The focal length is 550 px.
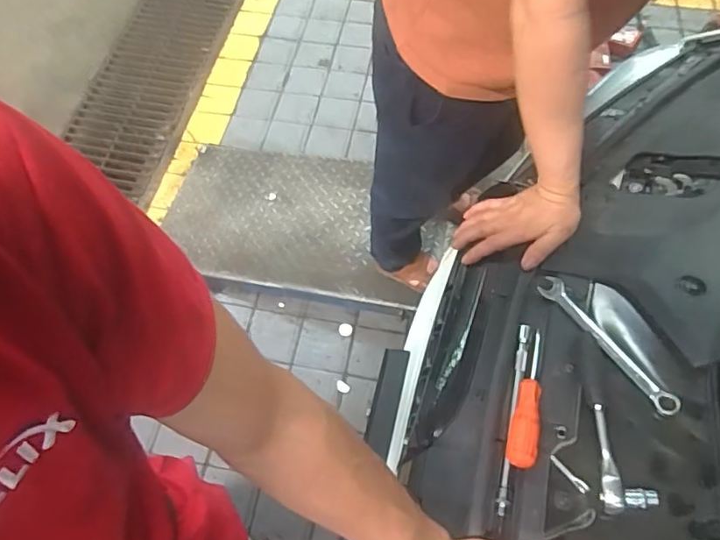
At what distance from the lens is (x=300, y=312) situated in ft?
5.46

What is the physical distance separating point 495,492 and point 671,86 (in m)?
0.68

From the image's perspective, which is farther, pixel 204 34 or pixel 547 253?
pixel 204 34

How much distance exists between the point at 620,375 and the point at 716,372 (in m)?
0.10

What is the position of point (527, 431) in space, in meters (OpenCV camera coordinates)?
(0.177, 0.171, 0.594)

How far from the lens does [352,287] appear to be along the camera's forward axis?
154.9 centimetres

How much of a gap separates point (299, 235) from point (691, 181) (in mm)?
1109

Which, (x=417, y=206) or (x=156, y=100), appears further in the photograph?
(x=156, y=100)

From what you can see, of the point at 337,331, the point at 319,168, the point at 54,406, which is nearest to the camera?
the point at 54,406

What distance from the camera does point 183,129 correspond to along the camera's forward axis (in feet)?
6.77

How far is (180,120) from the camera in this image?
6.941ft

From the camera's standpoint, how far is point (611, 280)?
0.70 metres

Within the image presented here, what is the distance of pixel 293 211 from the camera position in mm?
1733

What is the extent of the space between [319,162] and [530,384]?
1336mm

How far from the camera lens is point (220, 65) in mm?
2235

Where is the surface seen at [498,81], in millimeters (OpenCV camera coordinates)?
(202, -274, 803)

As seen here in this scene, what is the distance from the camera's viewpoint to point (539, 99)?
0.63 m

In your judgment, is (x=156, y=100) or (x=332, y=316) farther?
(x=156, y=100)

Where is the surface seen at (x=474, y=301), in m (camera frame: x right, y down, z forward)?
(0.154, 0.043, 0.752)

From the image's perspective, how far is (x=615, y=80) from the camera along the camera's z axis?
95.2 cm

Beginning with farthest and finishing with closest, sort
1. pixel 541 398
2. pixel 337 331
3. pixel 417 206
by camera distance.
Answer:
pixel 337 331 > pixel 417 206 > pixel 541 398

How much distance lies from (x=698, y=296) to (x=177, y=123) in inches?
75.22
